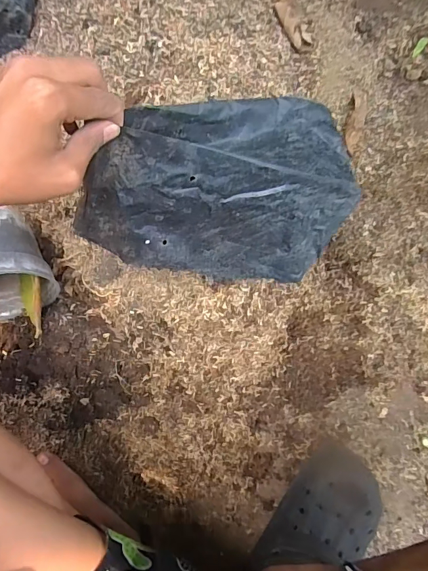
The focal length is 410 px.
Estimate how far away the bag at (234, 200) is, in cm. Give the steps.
Opposite edges: (83, 183), (359, 191)
Real size ≈ 24.3 cm
Apparent size = √((359 − 83)² + (191 − 183)²) = 276 px
Distance = focal length × real size ÷ apparent size = 410 × 24.3 ÷ 276 = 36.1 cm
